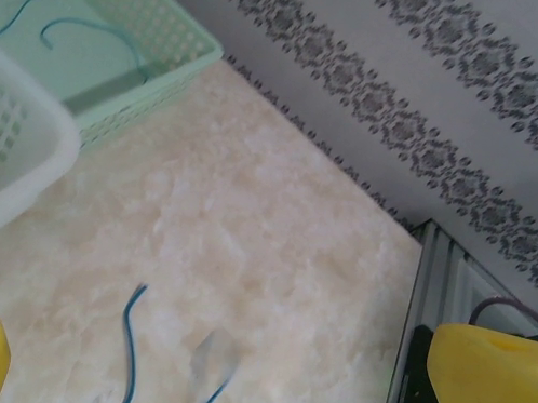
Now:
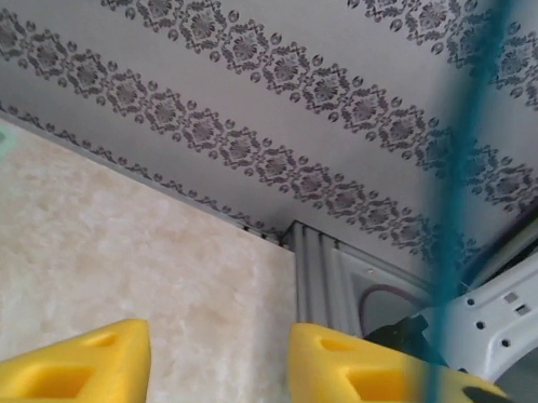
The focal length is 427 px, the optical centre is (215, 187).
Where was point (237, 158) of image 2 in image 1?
[396, 139]
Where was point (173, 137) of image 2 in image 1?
[341, 101]
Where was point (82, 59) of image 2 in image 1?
[284, 5]
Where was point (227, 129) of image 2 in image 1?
[398, 107]
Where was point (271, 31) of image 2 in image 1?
[486, 21]
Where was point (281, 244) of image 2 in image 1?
[411, 234]
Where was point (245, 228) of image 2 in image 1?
[380, 208]
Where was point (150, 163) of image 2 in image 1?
[309, 119]
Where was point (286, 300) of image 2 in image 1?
[404, 284]
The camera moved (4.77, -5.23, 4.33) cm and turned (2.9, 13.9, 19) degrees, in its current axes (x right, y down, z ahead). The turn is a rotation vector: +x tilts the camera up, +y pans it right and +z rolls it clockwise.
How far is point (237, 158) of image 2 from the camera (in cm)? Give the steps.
In image 1: (396, 139)
Lens distortion: small
Without the rotation = (396, 139) rotated by (-2.9, -13.9, -19) degrees = (264, 127)
Disparity in y = 127 - 158 = -31 px
Pixels from centre = 127 - 187 = -60 px
Depth = (focal length · move down - pixels from centre · move ahead) / disparity = (427 · (-5.23) - (-60) · 4.33) / (-31) = (-2233.21 - (-259.8)) / (-31) = -1973.41 / (-31) = 63.7 cm
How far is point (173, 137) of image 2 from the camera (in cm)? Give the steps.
In image 1: (341, 101)
Lens distortion: small
Without the rotation = (341, 101) rotated by (-2.9, -13.9, -19) degrees = (206, 107)
Disparity in x = 206 - 173 = 33 px
Pixels from centre = 206 - 215 = -9 px
Depth = (focal length · move right - pixels from centre · move ahead) / disparity = (427 · 4.77 - (-9) · 4.33) / 33 = (2036.79 - (-38.97)) / 33 = 2075.76 / 33 = 62.9 cm
